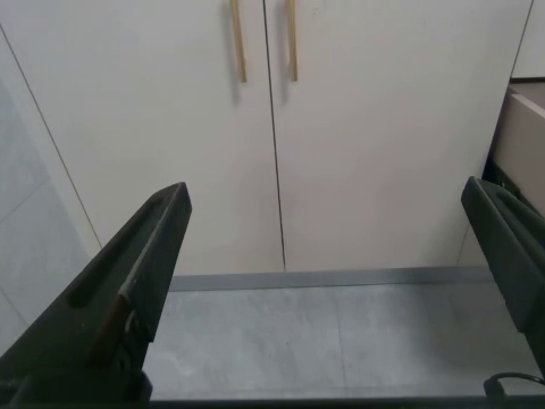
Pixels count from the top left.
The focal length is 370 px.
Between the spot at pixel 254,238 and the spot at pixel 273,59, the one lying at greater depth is the spot at pixel 254,238.
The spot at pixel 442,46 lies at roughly 57.7 centimetres from the camera.
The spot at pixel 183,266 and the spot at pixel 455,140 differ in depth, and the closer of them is the spot at pixel 455,140.
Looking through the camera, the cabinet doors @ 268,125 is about 67.6 centimetres away.
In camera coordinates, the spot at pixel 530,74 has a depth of 59.1 centimetres.
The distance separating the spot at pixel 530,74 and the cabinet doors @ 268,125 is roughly 46.2 centimetres.
